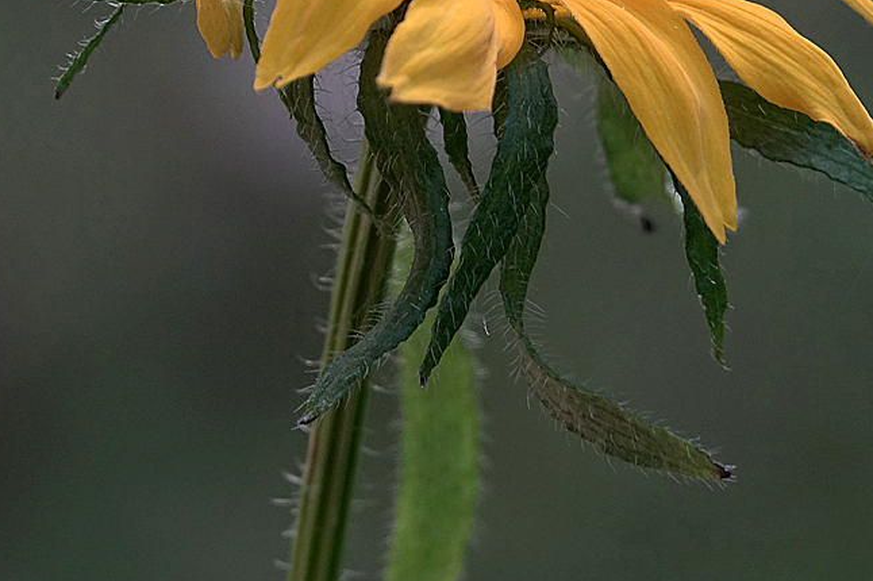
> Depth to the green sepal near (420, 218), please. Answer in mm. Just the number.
133
